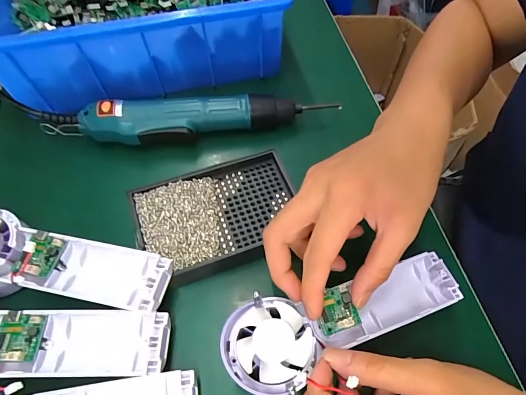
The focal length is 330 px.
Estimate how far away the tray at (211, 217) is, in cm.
29.2
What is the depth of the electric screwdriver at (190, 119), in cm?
32.8
